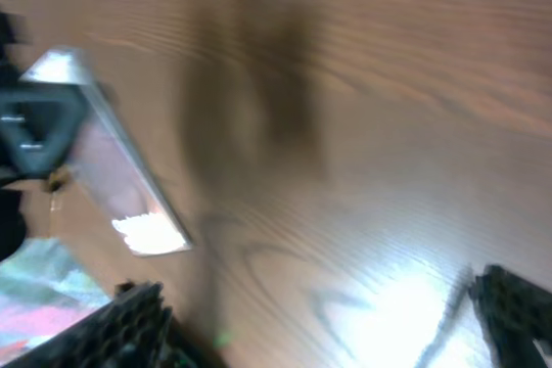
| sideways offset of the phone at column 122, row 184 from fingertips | 13.8 centimeters to the left |
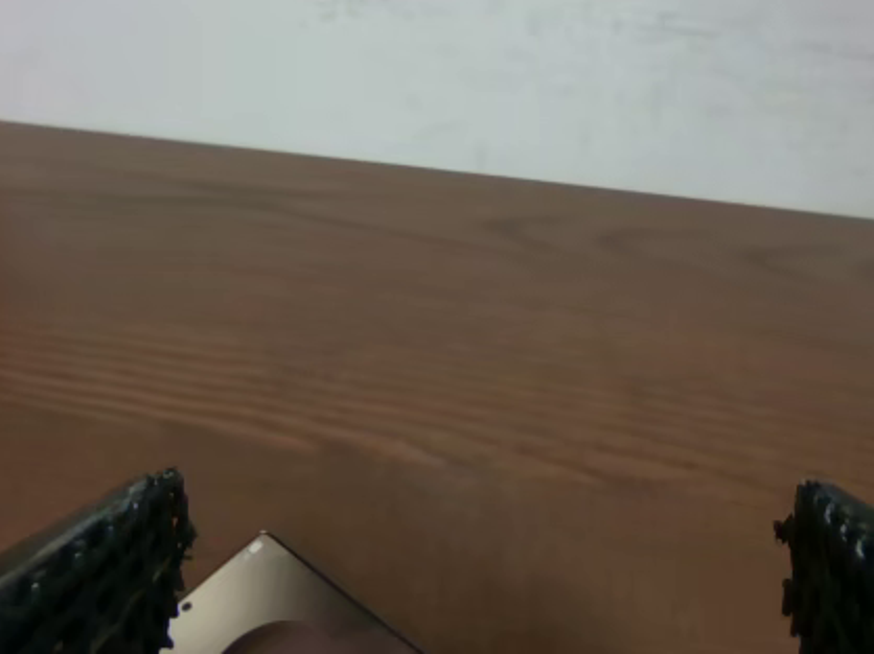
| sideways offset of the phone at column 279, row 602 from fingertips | 8.0 centimeters to the left |
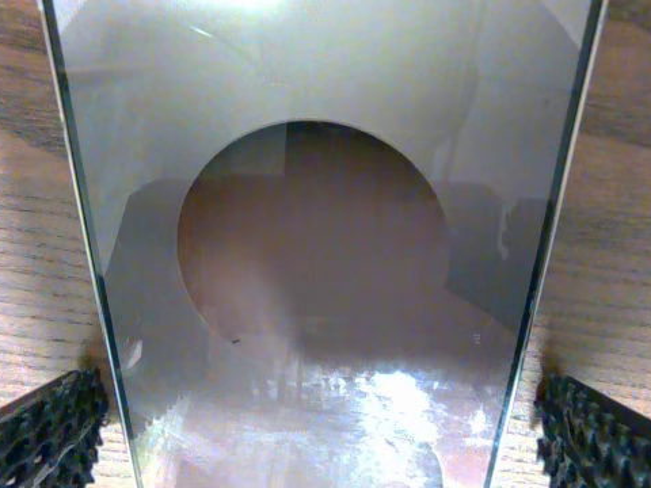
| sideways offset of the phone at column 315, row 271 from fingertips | 0.2 centimeters to the left |
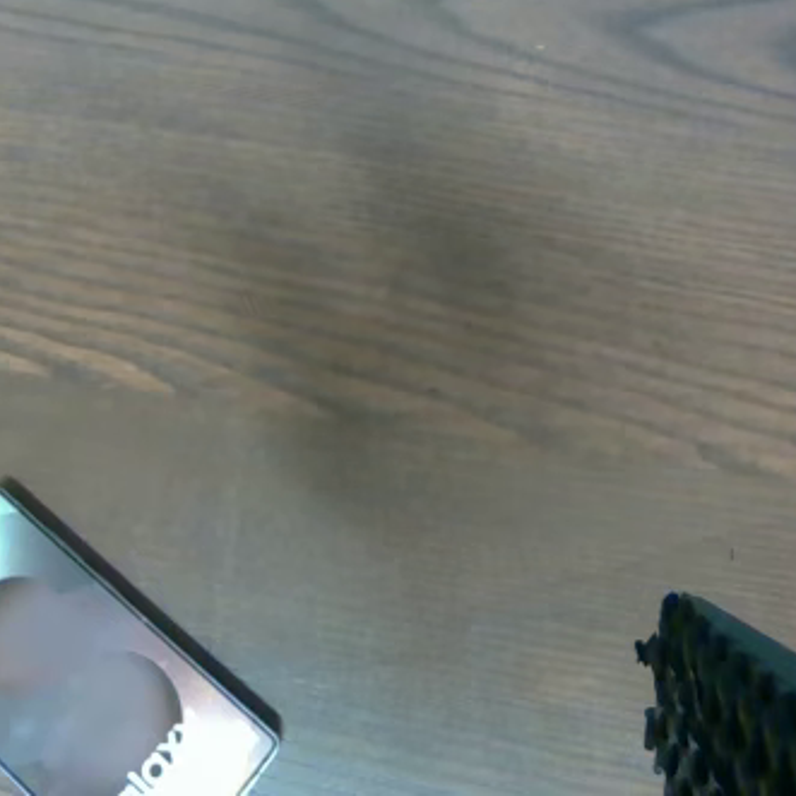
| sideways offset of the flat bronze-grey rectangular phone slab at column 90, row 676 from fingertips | 9.4 centimeters to the left |
